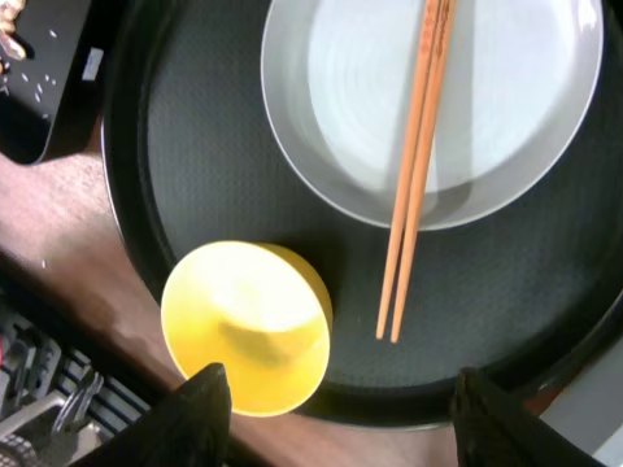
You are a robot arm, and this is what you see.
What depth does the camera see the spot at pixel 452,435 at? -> 0.29 m or so.
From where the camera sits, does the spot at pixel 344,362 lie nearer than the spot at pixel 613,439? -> nope
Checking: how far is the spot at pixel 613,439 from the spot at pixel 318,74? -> Best guess: 0.26 m.
